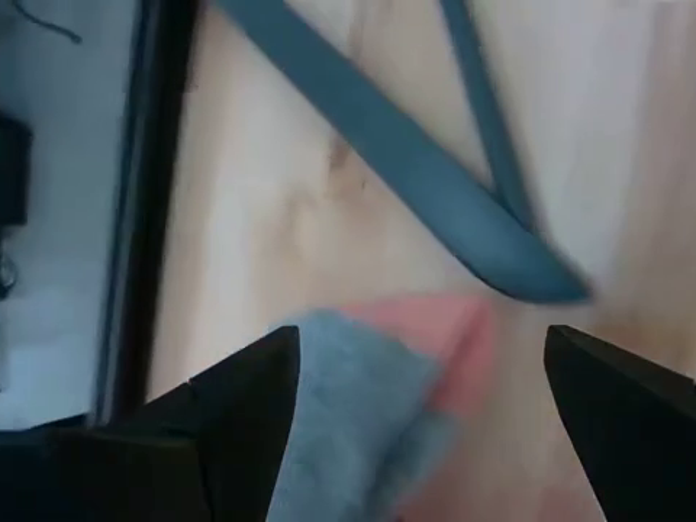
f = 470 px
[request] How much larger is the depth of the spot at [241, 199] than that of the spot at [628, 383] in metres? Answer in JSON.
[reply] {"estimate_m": 0.142}
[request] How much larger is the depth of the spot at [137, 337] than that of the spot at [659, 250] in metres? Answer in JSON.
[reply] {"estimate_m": 0.130}
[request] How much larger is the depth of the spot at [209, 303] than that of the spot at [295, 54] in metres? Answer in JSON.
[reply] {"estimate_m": 0.058}
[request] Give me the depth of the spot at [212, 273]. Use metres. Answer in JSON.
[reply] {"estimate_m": 0.226}
